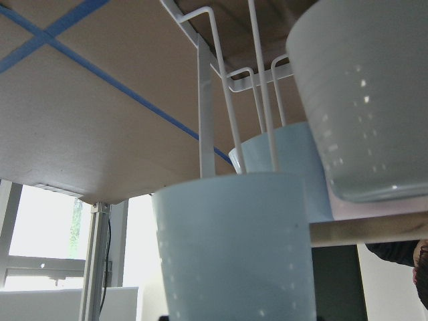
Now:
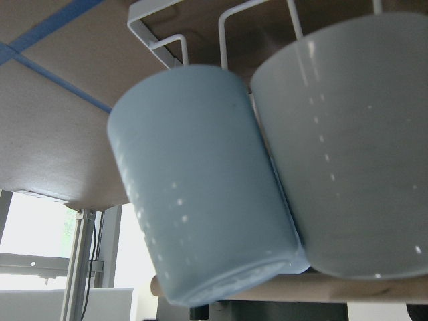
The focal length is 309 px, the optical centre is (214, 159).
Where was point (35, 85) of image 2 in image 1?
[65, 70]
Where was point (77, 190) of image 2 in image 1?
[94, 183]
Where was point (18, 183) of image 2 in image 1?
[37, 176]
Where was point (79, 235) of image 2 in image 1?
[95, 229]
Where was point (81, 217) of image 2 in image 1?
[96, 210]
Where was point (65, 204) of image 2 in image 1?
[80, 198]
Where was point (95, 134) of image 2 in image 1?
[117, 120]
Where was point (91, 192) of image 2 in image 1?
[107, 184]
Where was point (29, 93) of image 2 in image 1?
[58, 79]
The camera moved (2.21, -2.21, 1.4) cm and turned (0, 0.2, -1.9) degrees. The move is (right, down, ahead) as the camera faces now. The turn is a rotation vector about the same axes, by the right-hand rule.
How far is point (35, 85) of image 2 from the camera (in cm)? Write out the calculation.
Same point in image 1: (65, 70)
Lens distortion: small
Corrected for the turn = (65, 70) rotated by (0, -0.2, 1.9) degrees = (67, 65)
Parallax in x = 67 - 35 = 32 px
Pixels from centre = 67 - 214 = -147 px
Depth = (focal length * move right - pixels from centre * move ahead) / parallax = (309 * 2.21 - (-147) * 1.4) / 32 = (682.89 - (-205.8)) / 32 = 888.69 / 32 = 27.8 cm
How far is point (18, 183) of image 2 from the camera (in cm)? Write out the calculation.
Same point in image 1: (37, 176)
Lens distortion: small
Corrected for the turn = (37, 176) rotated by (0, -0.2, 1.9) degrees = (35, 170)
Parallax in x = 35 - 18 = 17 px
Pixels from centre = 35 - 214 = -179 px
Depth = (focal length * move right - pixels from centre * move ahead) / parallax = (309 * 2.21 - (-179) * 1.4) / 17 = (682.89 - (-250.6)) / 17 = 933.49 / 17 = 54.9 cm
